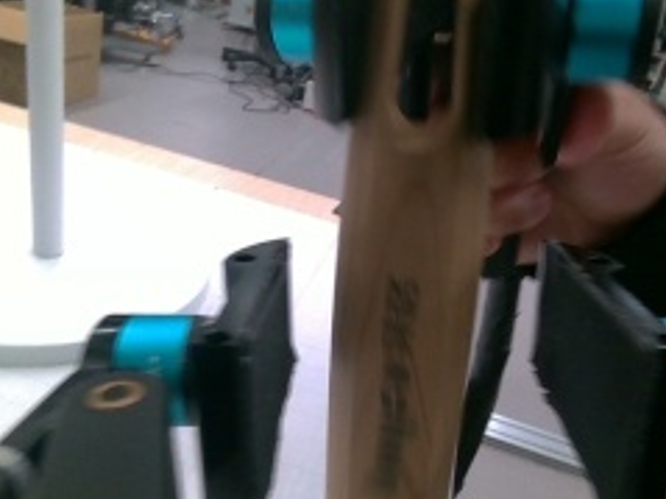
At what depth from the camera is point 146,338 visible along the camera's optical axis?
8.2cm

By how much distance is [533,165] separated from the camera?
0.578 ft

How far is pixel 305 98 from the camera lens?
3.526 m

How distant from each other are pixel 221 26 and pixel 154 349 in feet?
15.176

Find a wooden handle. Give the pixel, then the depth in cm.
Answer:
[399, 319], 11.7 cm

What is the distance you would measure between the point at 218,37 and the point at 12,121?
153.24 inches

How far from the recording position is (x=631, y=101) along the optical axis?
17.7 cm

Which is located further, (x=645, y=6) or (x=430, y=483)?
(x=430, y=483)

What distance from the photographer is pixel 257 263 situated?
10.0cm

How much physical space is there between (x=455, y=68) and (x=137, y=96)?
3151mm

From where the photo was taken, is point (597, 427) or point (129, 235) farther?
point (129, 235)

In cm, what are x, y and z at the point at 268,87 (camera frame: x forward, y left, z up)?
(364.6, 37.8, 96.3)

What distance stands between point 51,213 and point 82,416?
1.166 feet

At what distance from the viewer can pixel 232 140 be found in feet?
8.981

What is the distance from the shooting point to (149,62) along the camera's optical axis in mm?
3555

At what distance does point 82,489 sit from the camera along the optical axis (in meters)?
0.055

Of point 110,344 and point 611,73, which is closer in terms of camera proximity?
point 110,344

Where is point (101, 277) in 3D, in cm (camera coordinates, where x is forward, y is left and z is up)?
(38.8, 14.6, -1.8)
